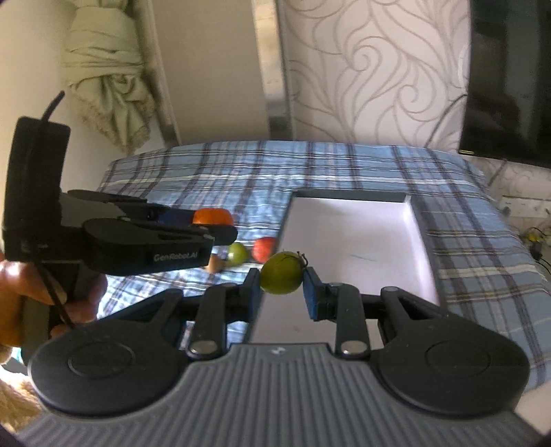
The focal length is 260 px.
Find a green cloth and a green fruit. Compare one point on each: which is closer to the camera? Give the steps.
Green cloth: at (102, 68), depth ≈ 45.6 cm
Green fruit: at (282, 270), depth ≈ 13.7 cm
Depths: 13.7 < 45.6
Closer: green fruit
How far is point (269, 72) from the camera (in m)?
0.54
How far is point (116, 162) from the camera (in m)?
0.61
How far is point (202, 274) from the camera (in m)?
0.31
